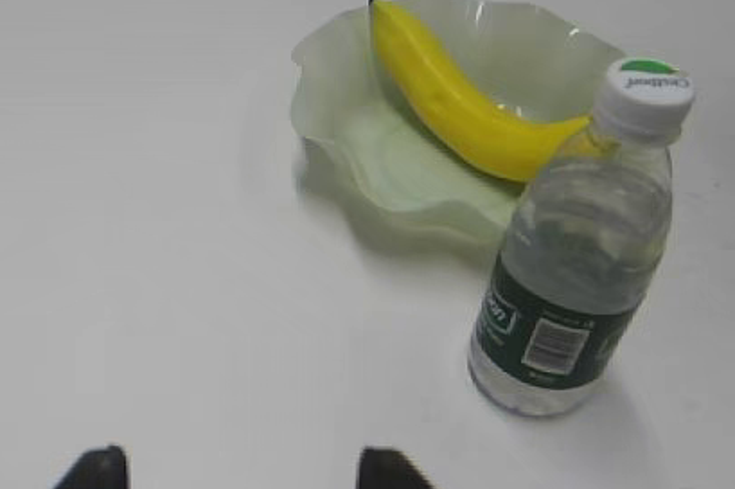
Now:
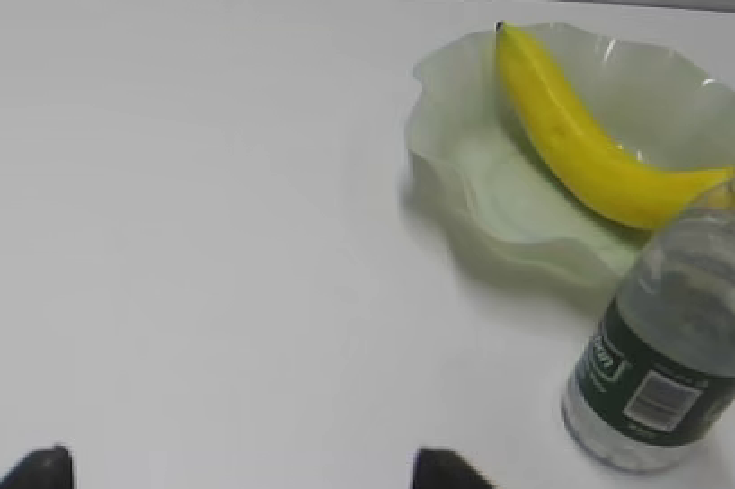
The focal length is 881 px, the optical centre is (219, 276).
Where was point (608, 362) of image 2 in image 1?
[501, 315]
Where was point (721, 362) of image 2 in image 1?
[604, 300]
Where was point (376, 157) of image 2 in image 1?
[268, 144]
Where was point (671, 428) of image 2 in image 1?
[568, 371]
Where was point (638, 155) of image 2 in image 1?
[518, 111]
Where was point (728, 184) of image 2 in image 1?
[585, 130]
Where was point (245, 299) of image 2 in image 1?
[151, 301]
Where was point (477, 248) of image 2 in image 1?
[374, 221]
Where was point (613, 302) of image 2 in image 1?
[499, 258]
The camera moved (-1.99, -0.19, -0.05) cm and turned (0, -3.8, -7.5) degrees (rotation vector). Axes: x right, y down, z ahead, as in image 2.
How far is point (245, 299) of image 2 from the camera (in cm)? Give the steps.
Match in image 1: (151, 301)
Lens distortion: small
With the camera's turn undone = (151, 301) rotated by (0, 3.8, 7.5) degrees = (207, 296)
Disparity in x = 207 - 245 = -38 px
Pixels from centre = 207 - 219 = -12 px
Depth = (focal length × move right - pixels from centre × move ahead) / disparity = (881 × (-1.99) - (-12) × (-0.05)) / (-38) = (-1753.19 - 0.6) / (-38) = -1753.79 / (-38) = 46.2 cm
